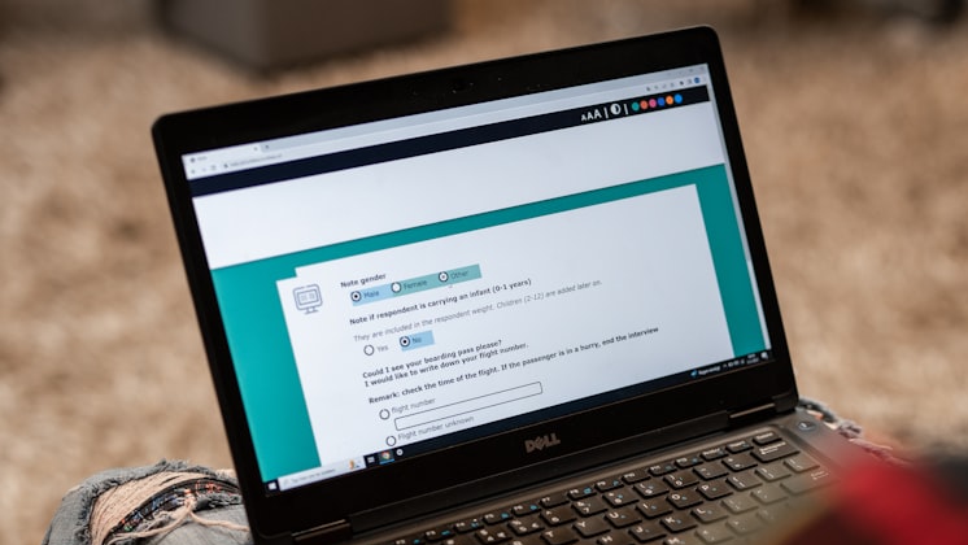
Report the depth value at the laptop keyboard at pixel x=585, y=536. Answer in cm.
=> 110.3 cm
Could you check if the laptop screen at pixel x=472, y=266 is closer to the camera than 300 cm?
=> Yes
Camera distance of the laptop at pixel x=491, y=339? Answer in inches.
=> 45.3 in
